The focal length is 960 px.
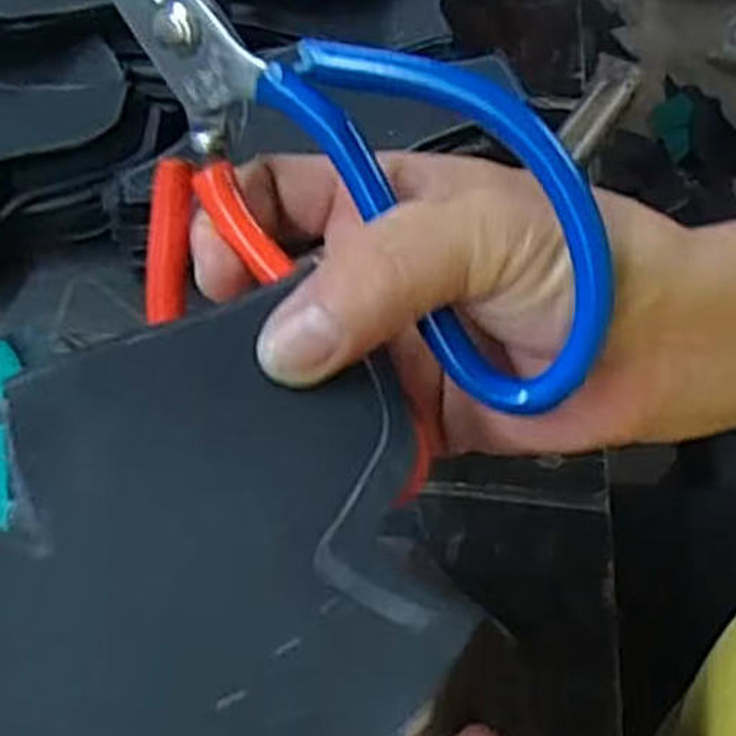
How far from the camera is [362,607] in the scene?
0.558 ft

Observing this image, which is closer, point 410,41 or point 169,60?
point 169,60

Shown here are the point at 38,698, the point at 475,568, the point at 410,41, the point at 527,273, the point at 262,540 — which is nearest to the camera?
the point at 38,698

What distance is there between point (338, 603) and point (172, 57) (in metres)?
0.131

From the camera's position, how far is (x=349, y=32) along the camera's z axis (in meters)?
0.431

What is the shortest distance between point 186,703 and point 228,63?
136 millimetres

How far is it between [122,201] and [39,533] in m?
0.236

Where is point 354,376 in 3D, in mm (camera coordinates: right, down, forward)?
(-2, 1, 211)

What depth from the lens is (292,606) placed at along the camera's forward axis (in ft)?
0.550

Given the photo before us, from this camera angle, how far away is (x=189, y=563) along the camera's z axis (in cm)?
16.8

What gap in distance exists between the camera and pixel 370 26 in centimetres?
43.1

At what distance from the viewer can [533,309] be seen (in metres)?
0.212

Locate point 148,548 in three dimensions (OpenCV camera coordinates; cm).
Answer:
(-3.5, 2.9, 16.8)

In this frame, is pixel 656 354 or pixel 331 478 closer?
pixel 331 478

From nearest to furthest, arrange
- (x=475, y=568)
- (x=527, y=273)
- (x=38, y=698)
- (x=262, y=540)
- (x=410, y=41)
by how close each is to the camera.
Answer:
(x=38, y=698) → (x=262, y=540) → (x=527, y=273) → (x=475, y=568) → (x=410, y=41)

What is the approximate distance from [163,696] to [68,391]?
6.1 cm

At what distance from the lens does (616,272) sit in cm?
21.0

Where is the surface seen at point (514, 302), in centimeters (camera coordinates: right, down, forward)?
(3.3, -1.5, 21.1)

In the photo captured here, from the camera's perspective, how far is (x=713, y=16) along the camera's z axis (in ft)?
5.522

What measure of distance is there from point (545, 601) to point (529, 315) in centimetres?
13.8

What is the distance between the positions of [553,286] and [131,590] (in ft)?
0.343

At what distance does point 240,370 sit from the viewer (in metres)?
0.204

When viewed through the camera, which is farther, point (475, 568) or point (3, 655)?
point (475, 568)
